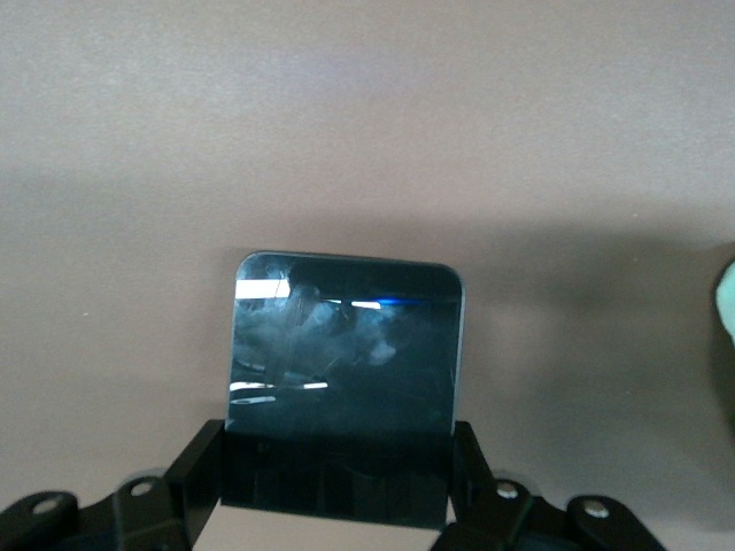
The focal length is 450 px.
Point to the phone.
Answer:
(346, 343)
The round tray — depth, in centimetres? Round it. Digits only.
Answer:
not visible
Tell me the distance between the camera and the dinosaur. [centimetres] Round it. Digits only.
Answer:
dinosaur not visible
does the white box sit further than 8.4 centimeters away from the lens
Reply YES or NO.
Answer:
no white box in this image
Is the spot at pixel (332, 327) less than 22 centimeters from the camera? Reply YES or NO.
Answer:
YES
